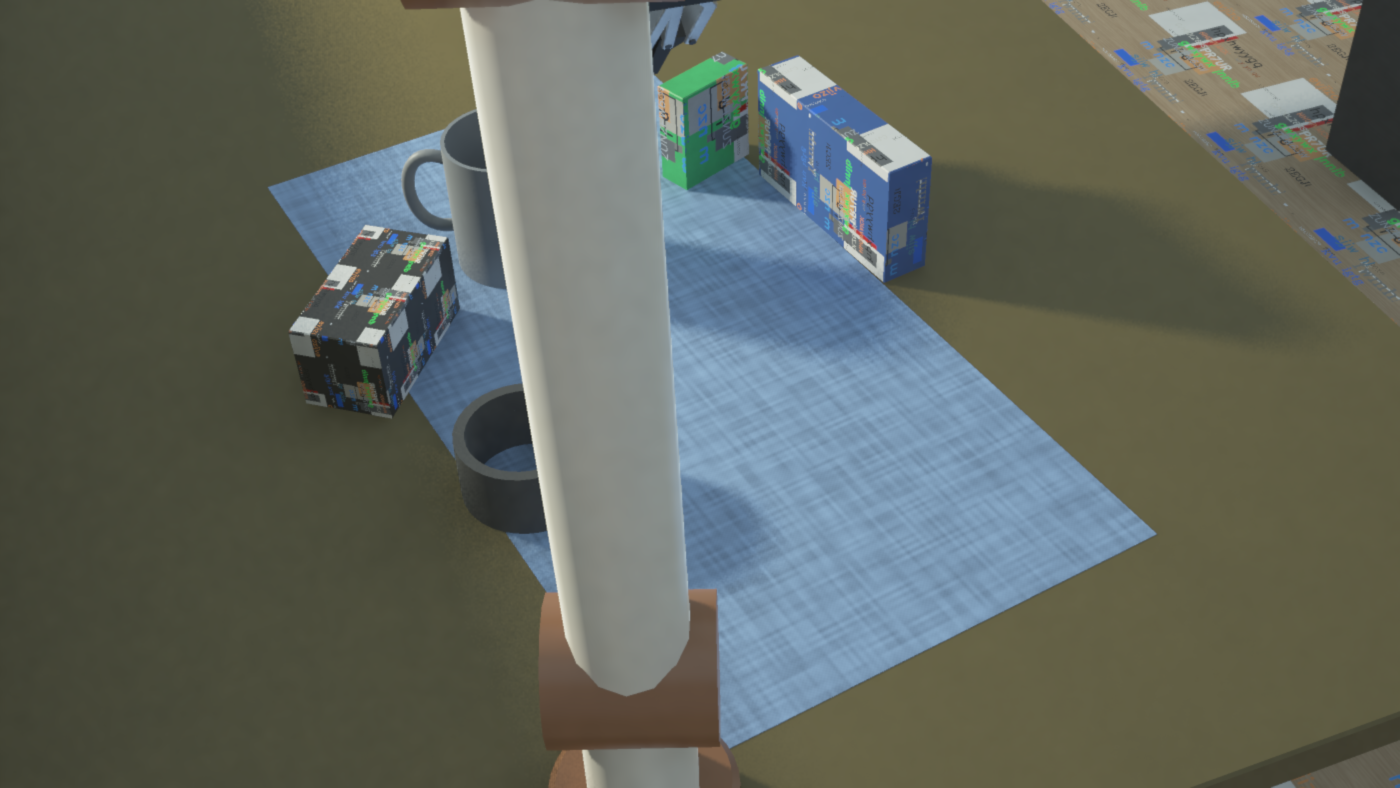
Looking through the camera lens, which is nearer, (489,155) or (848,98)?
(489,155)

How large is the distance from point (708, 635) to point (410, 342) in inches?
17.79

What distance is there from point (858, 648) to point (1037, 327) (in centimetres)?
32.7

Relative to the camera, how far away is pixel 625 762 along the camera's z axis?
0.83 metres

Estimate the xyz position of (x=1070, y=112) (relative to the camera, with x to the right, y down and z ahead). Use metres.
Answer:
(0.311, -0.236, 1.421)

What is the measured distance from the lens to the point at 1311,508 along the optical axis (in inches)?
42.22

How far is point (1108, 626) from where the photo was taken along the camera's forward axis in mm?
1007

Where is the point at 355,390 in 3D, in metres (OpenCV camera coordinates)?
(-0.235, -0.002, 1.155)

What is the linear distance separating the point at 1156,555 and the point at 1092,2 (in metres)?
2.13

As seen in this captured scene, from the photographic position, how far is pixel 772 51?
1.51 metres

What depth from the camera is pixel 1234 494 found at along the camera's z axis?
108.4cm

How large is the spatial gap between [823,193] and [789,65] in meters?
0.10

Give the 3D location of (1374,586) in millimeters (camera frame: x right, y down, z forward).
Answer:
(407, 116, 1023)

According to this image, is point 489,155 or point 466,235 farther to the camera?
point 466,235

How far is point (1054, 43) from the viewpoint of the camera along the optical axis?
1.50m

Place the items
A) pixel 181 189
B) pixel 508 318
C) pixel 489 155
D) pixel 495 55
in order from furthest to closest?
pixel 181 189 > pixel 508 318 > pixel 489 155 > pixel 495 55

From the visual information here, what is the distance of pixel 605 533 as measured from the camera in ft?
2.29

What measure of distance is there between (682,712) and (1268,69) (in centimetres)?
232.1

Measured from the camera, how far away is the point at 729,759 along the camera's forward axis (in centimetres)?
90.3

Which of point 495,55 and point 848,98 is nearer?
point 495,55

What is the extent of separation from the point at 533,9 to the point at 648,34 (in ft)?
0.17

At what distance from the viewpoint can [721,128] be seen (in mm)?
1348

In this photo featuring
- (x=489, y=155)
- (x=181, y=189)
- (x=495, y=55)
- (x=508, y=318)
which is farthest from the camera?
(x=181, y=189)
